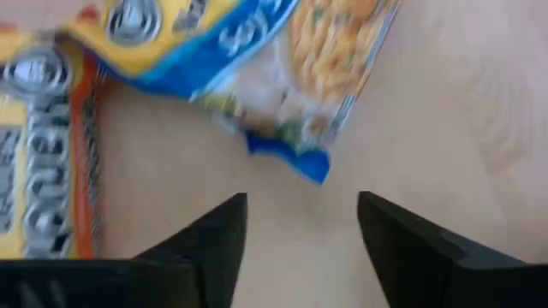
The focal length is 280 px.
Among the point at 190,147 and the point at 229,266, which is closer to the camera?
the point at 229,266

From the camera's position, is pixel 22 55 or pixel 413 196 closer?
pixel 22 55

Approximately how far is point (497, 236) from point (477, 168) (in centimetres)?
4.0

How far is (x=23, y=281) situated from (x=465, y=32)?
7.73 inches

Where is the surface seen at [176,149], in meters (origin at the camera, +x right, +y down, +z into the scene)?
(-0.048, -0.003, 0.135)

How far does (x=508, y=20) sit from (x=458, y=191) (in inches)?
3.87

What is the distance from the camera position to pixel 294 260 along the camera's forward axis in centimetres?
14.1

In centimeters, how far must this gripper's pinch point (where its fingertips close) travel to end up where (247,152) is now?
4.3

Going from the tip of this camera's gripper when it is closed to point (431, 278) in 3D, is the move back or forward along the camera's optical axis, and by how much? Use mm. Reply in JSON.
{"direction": "back", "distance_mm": 45}

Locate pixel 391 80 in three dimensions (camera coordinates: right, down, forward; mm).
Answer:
(62, -40, 146)

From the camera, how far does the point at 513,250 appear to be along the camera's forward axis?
152 millimetres

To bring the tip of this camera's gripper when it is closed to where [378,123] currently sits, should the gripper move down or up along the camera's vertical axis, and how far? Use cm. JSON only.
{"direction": "up", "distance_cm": 3.5}

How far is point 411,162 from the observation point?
14.7 centimetres

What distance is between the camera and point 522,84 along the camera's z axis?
0.501ft

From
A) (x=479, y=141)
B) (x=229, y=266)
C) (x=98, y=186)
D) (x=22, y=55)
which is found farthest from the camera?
(x=479, y=141)

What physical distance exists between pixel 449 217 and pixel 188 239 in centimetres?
14.2

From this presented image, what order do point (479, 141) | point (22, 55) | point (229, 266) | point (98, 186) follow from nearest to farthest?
point (229, 266)
point (22, 55)
point (98, 186)
point (479, 141)

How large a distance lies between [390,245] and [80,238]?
11.7 centimetres

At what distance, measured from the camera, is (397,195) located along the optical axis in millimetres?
146

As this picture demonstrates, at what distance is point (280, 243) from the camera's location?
0.460 ft

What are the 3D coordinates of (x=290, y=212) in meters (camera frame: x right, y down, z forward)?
(0.008, 0.029, 0.141)

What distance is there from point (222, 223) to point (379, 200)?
5.5 centimetres

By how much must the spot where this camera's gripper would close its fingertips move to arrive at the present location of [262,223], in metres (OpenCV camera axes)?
(-0.017, 0.016, 0.030)

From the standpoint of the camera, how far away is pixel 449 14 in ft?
0.488

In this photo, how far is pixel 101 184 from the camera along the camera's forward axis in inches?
5.17

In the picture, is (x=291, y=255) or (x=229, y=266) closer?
(x=229, y=266)

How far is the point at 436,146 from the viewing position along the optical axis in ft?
0.486
